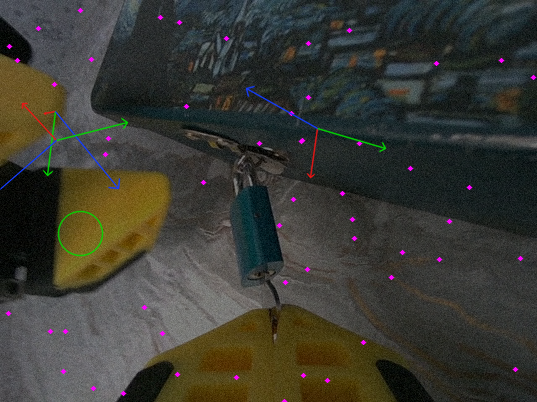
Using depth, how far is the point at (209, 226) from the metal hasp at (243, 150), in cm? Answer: 9.3 centimetres
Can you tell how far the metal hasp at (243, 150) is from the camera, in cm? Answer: 10.2 centimetres
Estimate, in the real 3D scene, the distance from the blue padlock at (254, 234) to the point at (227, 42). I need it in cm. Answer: 5.3 centimetres
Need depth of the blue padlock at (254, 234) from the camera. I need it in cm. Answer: 9.1 centimetres
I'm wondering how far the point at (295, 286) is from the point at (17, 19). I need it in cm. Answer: 75.4 centimetres
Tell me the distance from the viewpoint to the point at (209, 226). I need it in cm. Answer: 18.6 centimetres
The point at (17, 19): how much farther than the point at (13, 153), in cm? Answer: 51.2 centimetres
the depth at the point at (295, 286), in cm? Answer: 13.8 centimetres
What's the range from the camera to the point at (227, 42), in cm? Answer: 8.8 centimetres
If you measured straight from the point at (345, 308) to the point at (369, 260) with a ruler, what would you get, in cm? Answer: 2.0 centimetres
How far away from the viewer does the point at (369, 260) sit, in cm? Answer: 11.9 centimetres
